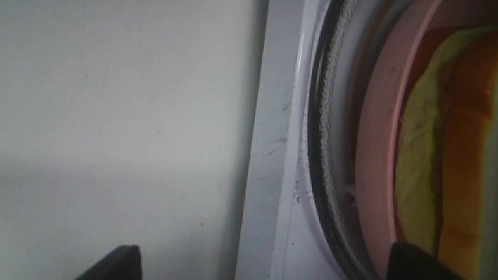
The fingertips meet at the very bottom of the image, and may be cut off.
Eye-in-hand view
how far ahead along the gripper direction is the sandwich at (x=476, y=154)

Approximately 9 cm.

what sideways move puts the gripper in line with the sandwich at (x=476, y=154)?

10 cm to the right.

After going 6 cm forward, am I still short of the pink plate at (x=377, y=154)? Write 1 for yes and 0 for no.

1

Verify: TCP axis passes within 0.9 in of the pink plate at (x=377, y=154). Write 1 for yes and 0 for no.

0

